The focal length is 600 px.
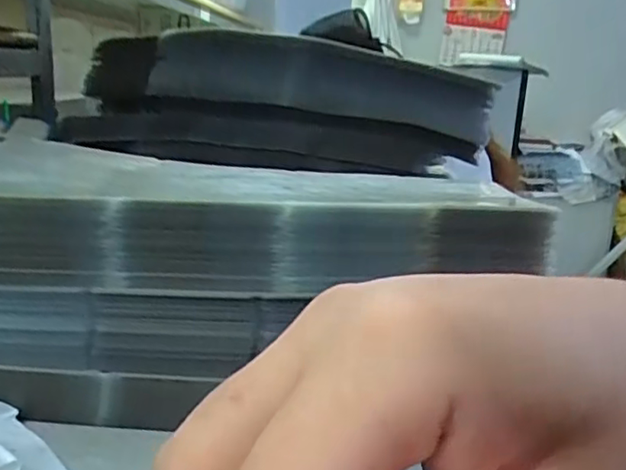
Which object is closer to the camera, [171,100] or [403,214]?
[403,214]

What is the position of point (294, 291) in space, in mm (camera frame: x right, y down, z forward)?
(-11, 34, 363)

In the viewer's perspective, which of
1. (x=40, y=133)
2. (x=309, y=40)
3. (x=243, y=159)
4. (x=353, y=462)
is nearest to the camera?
(x=353, y=462)

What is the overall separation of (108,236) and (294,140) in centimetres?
32.5

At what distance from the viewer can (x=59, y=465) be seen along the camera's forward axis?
36.0 cm

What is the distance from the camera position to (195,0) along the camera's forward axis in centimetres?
105.3

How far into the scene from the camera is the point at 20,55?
0.562m

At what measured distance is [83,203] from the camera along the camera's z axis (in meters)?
0.351

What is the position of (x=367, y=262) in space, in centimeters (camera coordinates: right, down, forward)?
(3.4, 1.7, 37.0)

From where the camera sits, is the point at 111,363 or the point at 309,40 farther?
the point at 309,40

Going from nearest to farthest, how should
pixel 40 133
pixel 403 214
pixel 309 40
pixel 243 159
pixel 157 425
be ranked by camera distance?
pixel 403 214 → pixel 157 425 → pixel 40 133 → pixel 309 40 → pixel 243 159

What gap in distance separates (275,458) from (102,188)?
0.327 meters

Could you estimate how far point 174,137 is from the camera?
67.8 cm

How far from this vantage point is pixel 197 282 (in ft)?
1.183

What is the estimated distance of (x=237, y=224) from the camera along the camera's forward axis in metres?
0.354

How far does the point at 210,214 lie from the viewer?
0.351 metres

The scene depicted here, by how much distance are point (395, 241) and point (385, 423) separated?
0.874 ft

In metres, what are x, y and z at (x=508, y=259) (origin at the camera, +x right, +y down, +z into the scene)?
(0.119, 0.015, 0.367)

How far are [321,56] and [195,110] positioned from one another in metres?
0.146

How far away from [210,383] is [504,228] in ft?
0.665

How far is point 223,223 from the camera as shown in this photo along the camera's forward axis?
1.160 ft

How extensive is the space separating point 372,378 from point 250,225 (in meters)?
0.258

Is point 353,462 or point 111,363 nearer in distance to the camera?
point 353,462
